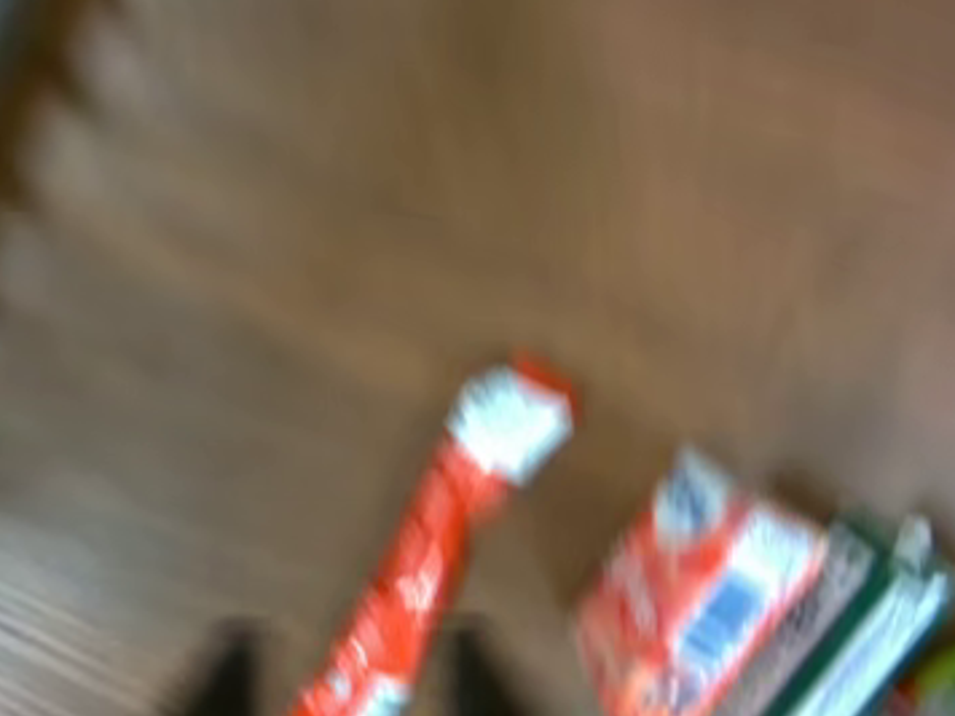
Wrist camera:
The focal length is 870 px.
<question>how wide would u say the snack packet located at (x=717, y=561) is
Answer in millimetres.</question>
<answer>Around 48 millimetres.</answer>
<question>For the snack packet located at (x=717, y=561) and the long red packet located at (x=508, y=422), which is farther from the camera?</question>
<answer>The long red packet.</answer>
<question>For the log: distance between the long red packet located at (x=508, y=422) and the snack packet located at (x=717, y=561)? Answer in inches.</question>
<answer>Around 2.8 inches.</answer>
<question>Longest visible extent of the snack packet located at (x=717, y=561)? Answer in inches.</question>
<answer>Around 2.9 inches.</answer>
